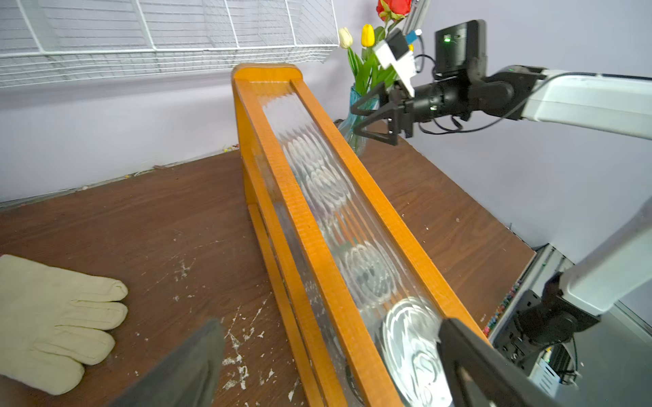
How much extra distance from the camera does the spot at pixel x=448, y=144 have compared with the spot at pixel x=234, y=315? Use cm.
40.5cm
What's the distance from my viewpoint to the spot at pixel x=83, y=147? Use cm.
47.2cm
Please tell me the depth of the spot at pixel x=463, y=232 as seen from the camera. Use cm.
64.5cm
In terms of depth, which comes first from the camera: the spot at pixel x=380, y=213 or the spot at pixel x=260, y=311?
the spot at pixel x=380, y=213
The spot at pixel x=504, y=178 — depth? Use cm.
71.4cm
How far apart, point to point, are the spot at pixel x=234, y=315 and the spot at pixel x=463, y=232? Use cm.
60.7cm
